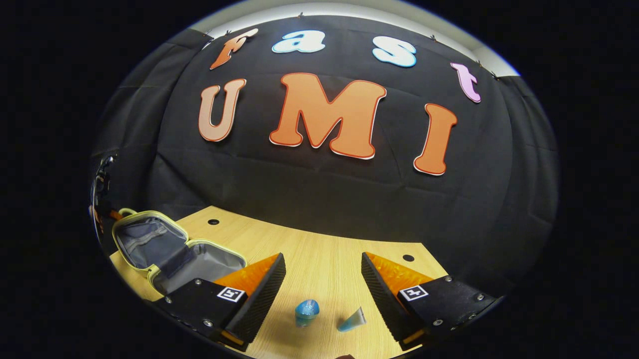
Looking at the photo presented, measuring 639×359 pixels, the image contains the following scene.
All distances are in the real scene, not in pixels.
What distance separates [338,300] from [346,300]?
0.023 m

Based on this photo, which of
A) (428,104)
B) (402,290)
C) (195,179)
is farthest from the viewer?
(195,179)

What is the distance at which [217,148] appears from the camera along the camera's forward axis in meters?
0.585

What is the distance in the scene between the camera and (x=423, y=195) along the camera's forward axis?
1.720 ft

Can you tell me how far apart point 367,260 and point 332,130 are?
46.6 cm

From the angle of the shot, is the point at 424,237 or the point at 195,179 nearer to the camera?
the point at 424,237

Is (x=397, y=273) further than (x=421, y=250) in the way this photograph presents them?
No

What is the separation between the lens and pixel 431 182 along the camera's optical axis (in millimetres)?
505

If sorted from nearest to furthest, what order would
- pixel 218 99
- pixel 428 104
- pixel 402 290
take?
1. pixel 402 290
2. pixel 428 104
3. pixel 218 99

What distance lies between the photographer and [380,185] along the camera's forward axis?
21.26 inches

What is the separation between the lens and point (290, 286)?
1.119 feet

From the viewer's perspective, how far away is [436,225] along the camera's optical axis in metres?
0.549

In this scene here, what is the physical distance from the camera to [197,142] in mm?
589

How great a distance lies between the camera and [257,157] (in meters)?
0.573

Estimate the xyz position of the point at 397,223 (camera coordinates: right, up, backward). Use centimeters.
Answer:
(31.7, -19.9, -57.6)

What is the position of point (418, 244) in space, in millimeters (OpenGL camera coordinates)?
(481, -351, -612)

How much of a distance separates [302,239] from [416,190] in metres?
0.487

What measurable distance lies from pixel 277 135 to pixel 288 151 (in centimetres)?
7.6

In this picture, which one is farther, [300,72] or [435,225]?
[435,225]

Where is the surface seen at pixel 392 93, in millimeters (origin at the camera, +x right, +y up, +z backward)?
(257, 349, -449)

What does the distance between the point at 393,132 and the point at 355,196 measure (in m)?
0.291

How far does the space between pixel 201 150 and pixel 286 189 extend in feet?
1.569

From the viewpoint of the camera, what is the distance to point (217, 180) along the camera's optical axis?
0.631 meters
